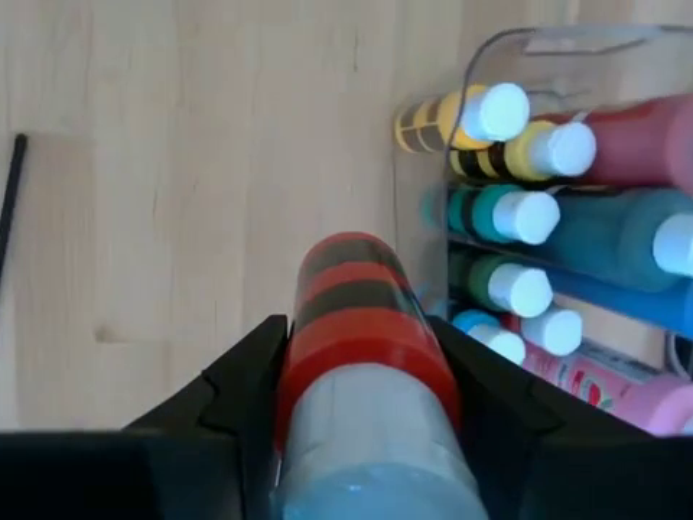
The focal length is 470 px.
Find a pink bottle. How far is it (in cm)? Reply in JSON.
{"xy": [659, 402], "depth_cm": 24.4}
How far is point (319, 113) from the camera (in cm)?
31.2
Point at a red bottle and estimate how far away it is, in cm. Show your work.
Location: (682, 142)
Opposite edges: (677, 96), (677, 187)
Apparent size = 187 - 96 = 91 px
True size ≈ 4.3 cm
Depth = focal length * true size / apparent size = 470 * 4.3 / 91 = 22.2 cm
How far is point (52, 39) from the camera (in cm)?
26.9
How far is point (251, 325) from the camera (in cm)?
32.6
